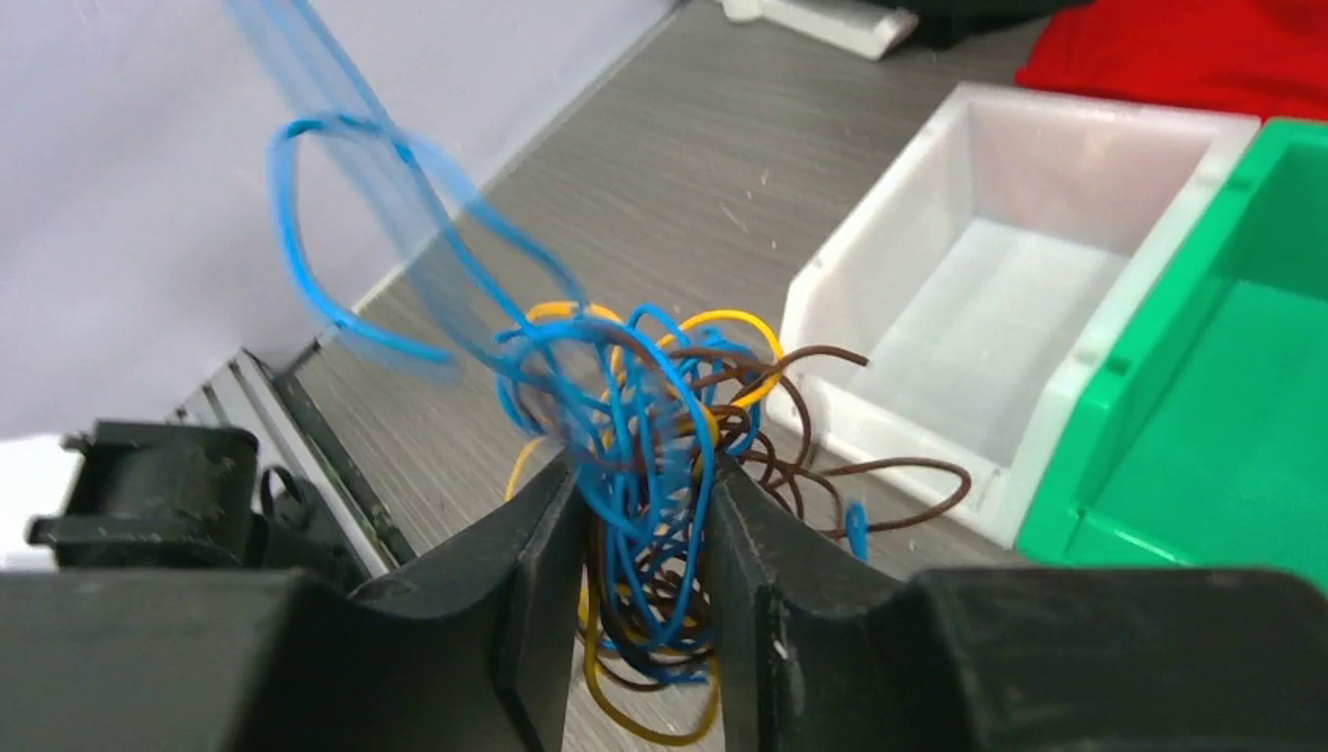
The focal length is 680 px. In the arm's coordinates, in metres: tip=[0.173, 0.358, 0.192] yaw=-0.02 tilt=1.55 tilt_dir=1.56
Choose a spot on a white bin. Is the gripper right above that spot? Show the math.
White bin: at (979, 278)
Spot straight below the gripper: (818, 678)
Offset right in the picture ~ 0.115 m
Offset up in the picture ~ 0.185 m
Picture right, in the arm's axes = (cos(yaw), sin(yaw)) = (cos(-0.02), sin(-0.02)) = (1.000, -0.020)
Picture up, in the arm's axes = (-sin(yaw), cos(yaw)) = (0.020, 1.000)
Move = offset right * picture right + offset up * picture up = 0.115 * (1.000, -0.020) + 0.185 * (0.020, 1.000) = (0.119, 0.183) m
Target = tip + move = (0.173, 0.358) + (0.119, 0.183) = (0.292, 0.541) m
Length of the move = sqrt(0.119**2 + 0.183**2) = 0.218 m
Lined up (within 0.02 m)? 0.218 >= 0.02, so no
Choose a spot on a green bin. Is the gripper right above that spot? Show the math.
Green bin: at (1187, 470)
Spot straight below the gripper: (818, 678)
Offset right in the picture ~ 0.158 m
Offset up in the picture ~ 0.060 m
Picture right, in the arm's axes = (cos(yaw), sin(yaw)) = (cos(-0.02), sin(-0.02)) = (1.000, -0.020)
Picture up, in the arm's axes = (-sin(yaw), cos(yaw)) = (0.020, 1.000)
Move = offset right * picture right + offset up * picture up = 0.158 * (1.000, -0.020) + 0.060 * (0.020, 1.000) = (0.159, 0.057) m
Target = tip + move = (0.173, 0.358) + (0.159, 0.057) = (0.332, 0.415) m
Length of the move = sqrt(0.159**2 + 0.057**2) = 0.169 m
Lined up (within 0.02 m)? 0.169 >= 0.02, so no
